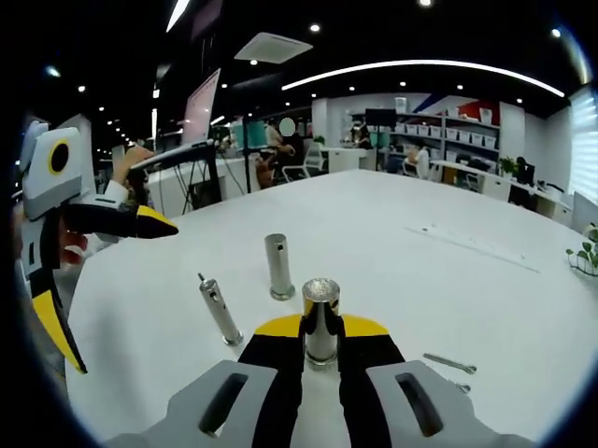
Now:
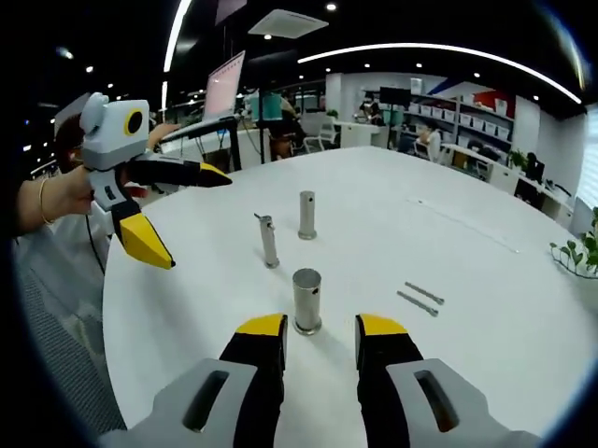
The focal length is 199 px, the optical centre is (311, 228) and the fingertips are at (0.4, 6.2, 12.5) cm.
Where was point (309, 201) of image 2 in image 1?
[279, 249]
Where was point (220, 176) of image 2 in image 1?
[161, 223]
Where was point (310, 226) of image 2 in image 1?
[285, 280]
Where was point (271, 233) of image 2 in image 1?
[221, 305]
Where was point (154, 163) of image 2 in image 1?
[88, 208]
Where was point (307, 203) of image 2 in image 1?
[277, 251]
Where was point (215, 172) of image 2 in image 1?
[154, 218]
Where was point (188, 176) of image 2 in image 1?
[125, 225]
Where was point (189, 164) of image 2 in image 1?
[124, 210]
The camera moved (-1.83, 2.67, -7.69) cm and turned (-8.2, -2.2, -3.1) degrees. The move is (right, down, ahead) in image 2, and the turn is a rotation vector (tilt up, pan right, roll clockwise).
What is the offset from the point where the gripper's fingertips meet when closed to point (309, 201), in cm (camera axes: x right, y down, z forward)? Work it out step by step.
Same point in image 1: (279, 249)
Lens distortion: small
Without the rotation = (279, 249) rotated by (8.2, 2.2, 3.1) degrees = (287, 219)
Shift in x = 287 - 309 = -22 px
Pixels from centre = 287 - 311 = -24 px
Depth = (focal length * move right - pixels from centre * move ahead) / shift = (199 * (-1.83) - (-24) * (-7.69)) / (-22) = (-364.17 - 184.56) / (-22) = -548.73 / (-22) = 24.9 cm
Right of the camera = (x - centre x) * depth / focal length = (309 - 311) * 24.9 / 199 = -0.3 cm
Down from the camera = (y - centre y) * depth / focal length = (201 - 228) * 24.9 / 199 = -3.4 cm
Offset = (right, down, depth) - fingertips = (-0.3, -3.4, 24.9) - (0.4, 6.2, 12.5) = (-0.7, -9.6, 12.4) cm
Would closing now pinch that exact spot? no
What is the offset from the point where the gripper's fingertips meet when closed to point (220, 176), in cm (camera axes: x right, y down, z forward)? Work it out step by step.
Same point in image 1: (161, 223)
Lens distortion: too large to triangulate
Depth by eye: about 21.9 cm
Right of the camera: about -11.2 cm
Down from the camera: about -6.3 cm
Offset = (right, down, depth) - fingertips = (-11.2, -6.3, 21.9) - (0.4, 6.2, 12.5) = (-11.6, -12.5, 9.4) cm
Would closing now pinch that exact spot? no
